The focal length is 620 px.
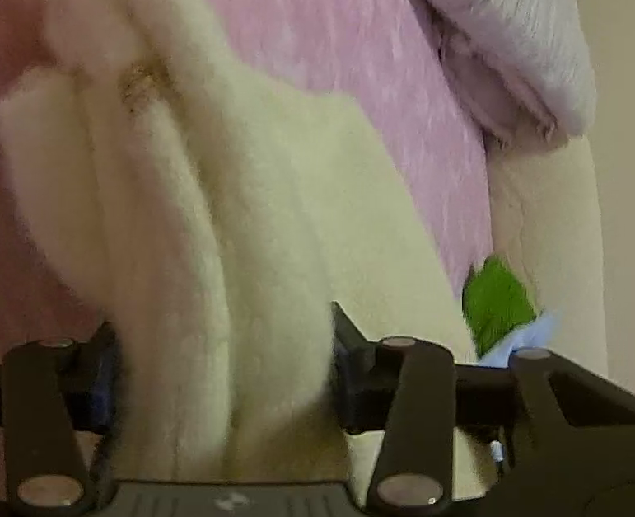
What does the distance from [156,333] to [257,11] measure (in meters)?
0.389

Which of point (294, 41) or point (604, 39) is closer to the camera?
point (294, 41)

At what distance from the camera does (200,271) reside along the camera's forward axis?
0.114 m

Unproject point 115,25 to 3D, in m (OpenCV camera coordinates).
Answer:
(-0.048, -0.055, 0.134)

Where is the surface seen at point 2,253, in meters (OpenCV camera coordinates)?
(-0.114, 0.001, 0.204)

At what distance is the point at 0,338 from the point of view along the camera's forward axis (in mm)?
199

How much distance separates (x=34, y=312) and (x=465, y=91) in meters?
1.114

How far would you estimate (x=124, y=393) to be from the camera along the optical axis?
4.14 inches

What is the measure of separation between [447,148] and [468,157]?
17.9 cm

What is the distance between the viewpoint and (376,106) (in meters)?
0.700

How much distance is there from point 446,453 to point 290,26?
0.479 m

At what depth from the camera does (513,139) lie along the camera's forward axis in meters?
1.376

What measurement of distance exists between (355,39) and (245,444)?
2.017ft

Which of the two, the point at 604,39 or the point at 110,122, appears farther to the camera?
the point at 604,39

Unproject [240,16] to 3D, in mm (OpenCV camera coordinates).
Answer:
(-53, -172, 413)

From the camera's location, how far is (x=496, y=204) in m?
1.385

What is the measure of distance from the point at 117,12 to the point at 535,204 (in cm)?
134.6

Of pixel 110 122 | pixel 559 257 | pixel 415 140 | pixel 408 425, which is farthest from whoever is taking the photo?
pixel 559 257

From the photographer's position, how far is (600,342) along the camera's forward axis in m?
1.314

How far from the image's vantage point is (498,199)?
138.5 cm

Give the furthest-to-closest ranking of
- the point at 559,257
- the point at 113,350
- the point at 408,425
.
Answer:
the point at 559,257 > the point at 113,350 > the point at 408,425

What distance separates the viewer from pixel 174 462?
0.102 metres
